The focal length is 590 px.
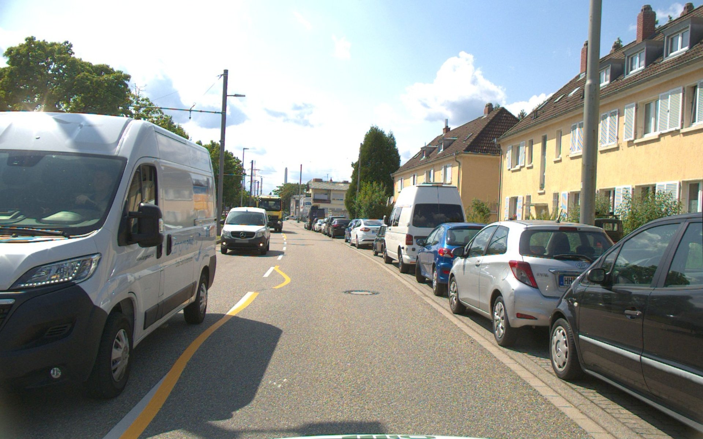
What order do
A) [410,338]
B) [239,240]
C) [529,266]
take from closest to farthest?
1. [529,266]
2. [410,338]
3. [239,240]

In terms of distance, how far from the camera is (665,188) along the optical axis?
1975 cm

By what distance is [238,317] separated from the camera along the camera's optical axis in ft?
28.9

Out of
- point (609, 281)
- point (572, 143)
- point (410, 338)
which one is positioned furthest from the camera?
point (572, 143)

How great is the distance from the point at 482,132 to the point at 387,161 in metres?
34.8

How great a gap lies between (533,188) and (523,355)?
26.0 meters

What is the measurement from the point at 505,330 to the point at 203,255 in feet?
13.5

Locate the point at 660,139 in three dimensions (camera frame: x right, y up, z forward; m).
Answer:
(10.40, 2.49, 20.25)

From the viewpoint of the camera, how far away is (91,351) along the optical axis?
4827 millimetres

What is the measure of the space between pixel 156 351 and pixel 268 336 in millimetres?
1487

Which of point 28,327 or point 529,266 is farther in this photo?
point 529,266

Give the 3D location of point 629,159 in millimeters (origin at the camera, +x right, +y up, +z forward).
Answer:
(10215, 2023, 22141)

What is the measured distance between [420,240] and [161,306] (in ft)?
27.6

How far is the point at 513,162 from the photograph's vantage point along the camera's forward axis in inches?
1372

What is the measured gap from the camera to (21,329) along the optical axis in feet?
13.5

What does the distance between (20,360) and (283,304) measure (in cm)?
593

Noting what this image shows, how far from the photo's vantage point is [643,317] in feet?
14.6

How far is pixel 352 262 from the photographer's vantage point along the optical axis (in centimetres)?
2010

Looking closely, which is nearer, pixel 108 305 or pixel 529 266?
pixel 108 305

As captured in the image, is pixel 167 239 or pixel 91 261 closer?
pixel 91 261

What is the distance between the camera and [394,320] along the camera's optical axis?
885cm

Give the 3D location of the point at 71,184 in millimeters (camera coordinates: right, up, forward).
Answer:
(-3163, 329, 6546)

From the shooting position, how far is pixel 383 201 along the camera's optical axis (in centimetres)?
7047
